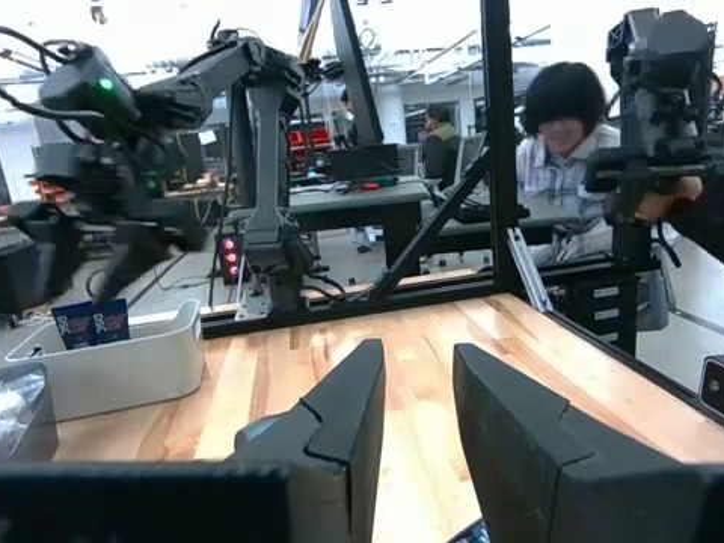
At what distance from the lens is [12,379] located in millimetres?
431

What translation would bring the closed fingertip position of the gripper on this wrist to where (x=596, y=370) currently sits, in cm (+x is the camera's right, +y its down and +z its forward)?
(17.9, 6.1, 28.4)

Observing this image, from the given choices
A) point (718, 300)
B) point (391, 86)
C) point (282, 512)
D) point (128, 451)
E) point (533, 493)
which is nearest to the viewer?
point (282, 512)

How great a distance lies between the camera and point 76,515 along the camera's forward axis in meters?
0.036

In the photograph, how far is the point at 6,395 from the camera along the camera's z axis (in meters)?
0.415

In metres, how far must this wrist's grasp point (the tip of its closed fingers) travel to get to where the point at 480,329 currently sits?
0.390

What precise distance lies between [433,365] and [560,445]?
380 millimetres

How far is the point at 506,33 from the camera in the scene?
682 mm

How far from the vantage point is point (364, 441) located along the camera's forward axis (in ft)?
0.230

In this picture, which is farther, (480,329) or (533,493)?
(480,329)

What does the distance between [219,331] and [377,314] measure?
0.612ft

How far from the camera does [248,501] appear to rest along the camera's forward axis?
3.6 cm

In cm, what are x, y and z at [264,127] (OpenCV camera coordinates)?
(-13.1, -19.4, 66.4)

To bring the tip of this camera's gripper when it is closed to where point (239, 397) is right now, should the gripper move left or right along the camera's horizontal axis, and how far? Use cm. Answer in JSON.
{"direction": "left", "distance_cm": 12.0}

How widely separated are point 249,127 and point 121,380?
1.237 ft

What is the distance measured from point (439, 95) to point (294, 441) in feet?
11.510

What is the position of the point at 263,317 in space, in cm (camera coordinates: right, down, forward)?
(-11.9, 5.5, 59.1)

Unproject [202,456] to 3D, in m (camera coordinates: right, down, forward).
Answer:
(-0.117, 0.136, 0.360)

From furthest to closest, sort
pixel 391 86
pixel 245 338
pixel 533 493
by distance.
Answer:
1. pixel 391 86
2. pixel 245 338
3. pixel 533 493

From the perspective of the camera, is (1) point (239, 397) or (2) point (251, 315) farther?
(2) point (251, 315)

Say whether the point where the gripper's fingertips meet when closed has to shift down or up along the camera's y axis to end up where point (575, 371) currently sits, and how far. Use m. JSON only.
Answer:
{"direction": "down", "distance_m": 0.062}

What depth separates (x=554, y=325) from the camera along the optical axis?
1.587ft

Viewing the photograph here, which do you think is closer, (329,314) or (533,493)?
(533,493)

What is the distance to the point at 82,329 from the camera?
53.2cm

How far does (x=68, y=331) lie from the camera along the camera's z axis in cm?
52.7

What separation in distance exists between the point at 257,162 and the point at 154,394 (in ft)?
1.128

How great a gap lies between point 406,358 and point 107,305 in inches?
12.98
